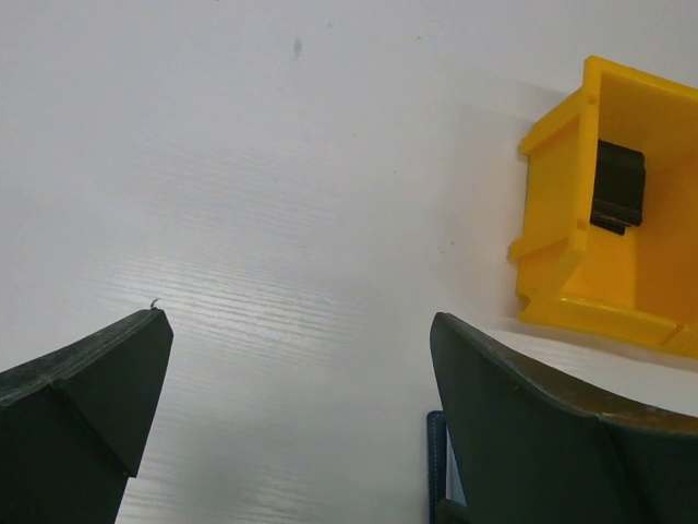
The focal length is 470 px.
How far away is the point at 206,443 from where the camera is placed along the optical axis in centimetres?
28.8

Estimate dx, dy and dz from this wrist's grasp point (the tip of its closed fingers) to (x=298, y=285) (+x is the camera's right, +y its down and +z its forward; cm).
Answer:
(-1.9, -0.2, 17.7)

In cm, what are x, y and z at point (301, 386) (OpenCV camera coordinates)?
(-3.2, 8.2, 31.0)

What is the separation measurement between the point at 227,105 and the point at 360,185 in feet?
0.376

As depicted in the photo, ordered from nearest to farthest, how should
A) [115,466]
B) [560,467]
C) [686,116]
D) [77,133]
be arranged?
1. [560,467]
2. [115,466]
3. [77,133]
4. [686,116]

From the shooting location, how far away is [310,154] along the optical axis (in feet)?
1.148

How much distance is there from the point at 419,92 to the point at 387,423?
254mm

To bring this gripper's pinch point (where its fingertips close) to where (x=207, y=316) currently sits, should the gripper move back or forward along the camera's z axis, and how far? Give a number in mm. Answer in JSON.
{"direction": "forward", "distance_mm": 158}

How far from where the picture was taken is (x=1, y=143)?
0.984 ft

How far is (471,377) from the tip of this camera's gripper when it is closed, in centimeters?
5.9

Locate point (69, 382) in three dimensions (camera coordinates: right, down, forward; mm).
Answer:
(-53, 23, 86)

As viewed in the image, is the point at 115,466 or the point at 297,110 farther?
the point at 297,110

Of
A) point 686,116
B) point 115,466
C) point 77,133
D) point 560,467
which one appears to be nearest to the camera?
point 560,467

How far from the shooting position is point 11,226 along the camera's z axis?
290mm

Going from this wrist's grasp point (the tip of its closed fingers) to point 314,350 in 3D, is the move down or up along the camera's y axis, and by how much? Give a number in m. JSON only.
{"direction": "down", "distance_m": 0.042}

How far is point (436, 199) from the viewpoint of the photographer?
14.39 inches

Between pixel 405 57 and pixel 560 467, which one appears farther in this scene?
pixel 405 57

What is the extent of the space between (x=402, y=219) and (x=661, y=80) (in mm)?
197

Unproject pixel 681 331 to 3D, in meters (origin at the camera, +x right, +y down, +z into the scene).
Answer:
(0.223, 0.047, 0.333)

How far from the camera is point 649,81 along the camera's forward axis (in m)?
0.335

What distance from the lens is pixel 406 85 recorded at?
0.383 meters

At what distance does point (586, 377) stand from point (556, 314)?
0.225 ft

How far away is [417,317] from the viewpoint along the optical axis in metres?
0.340

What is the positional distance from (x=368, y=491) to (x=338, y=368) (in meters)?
0.080

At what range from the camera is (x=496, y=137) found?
0.391 metres

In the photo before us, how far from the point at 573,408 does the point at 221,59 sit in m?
0.352

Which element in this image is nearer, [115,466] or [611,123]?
[115,466]
